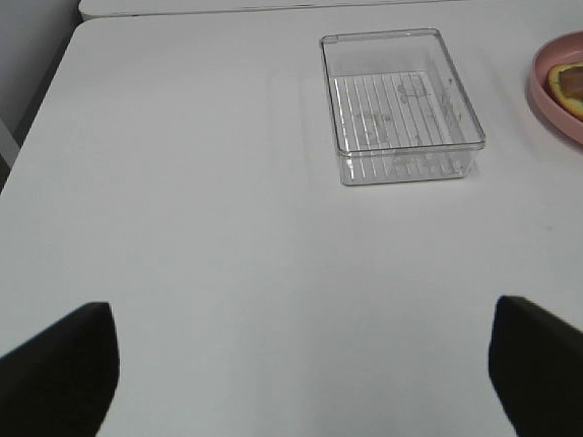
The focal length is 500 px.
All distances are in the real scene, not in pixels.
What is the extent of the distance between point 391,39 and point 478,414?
400 millimetres

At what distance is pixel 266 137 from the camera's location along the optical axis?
0.53 meters

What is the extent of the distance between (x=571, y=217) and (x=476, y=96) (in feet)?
0.59

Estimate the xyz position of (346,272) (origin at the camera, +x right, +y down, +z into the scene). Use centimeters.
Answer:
(4.6, 4.5, 41.7)

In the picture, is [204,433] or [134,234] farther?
[134,234]

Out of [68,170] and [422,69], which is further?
[422,69]

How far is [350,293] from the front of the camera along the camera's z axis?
0.41m

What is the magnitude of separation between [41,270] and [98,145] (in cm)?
15.4

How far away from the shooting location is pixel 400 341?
1.236 feet

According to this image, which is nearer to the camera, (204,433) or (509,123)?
(204,433)

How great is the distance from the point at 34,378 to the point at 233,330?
0.31 meters

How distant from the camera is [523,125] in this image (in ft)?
1.71

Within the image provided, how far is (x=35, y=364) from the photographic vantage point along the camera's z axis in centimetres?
8.9

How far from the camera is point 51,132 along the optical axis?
547 mm

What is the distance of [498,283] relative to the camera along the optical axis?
1.328ft

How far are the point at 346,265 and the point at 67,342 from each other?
1.101ft

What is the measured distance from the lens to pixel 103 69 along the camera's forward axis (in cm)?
61.5

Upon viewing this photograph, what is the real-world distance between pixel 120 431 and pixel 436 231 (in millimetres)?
291

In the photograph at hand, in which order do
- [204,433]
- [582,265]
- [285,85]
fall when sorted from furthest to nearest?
[285,85]
[582,265]
[204,433]

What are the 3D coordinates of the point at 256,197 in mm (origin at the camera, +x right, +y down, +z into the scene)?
(-33, -20, 474)

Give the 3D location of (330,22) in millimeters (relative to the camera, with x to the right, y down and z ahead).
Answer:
(52, -262, 663)

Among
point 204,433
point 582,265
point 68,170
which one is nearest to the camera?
point 204,433

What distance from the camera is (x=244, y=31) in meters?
0.66
